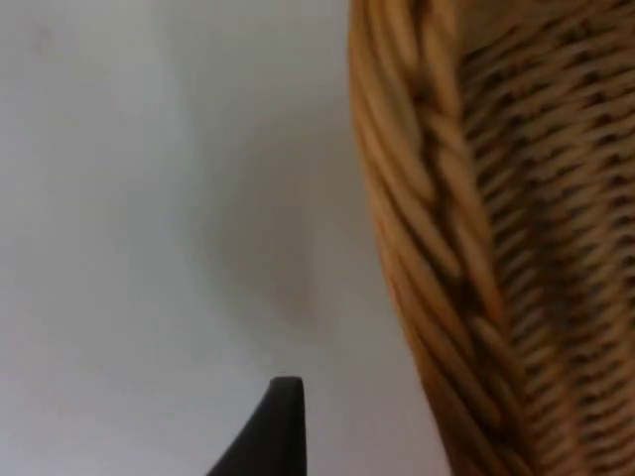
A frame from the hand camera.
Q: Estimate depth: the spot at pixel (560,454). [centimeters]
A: ~18.3 cm
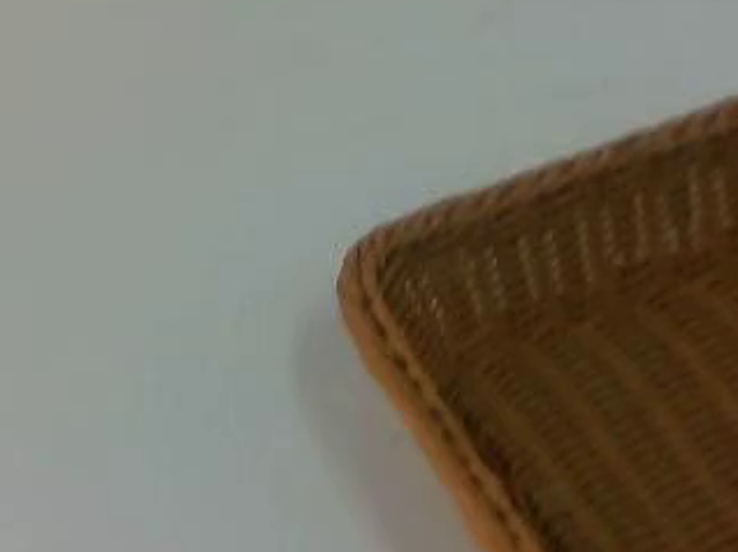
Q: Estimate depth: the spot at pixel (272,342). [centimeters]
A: ~56.8 cm
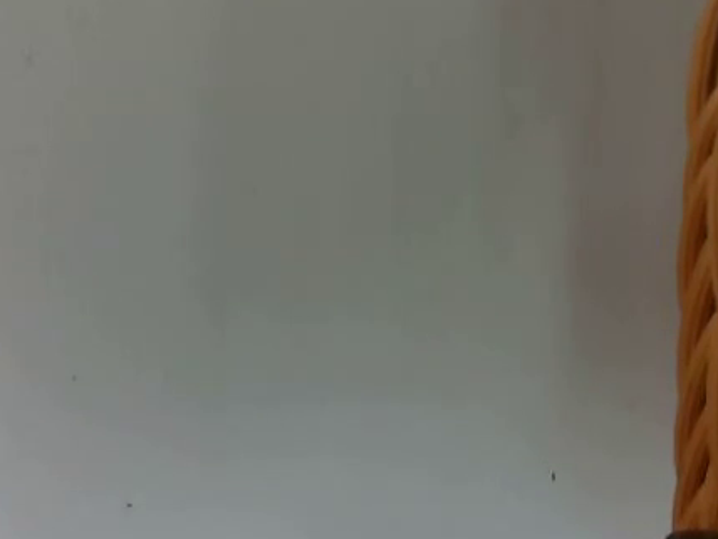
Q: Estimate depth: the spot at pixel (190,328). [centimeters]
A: ~22.3 cm
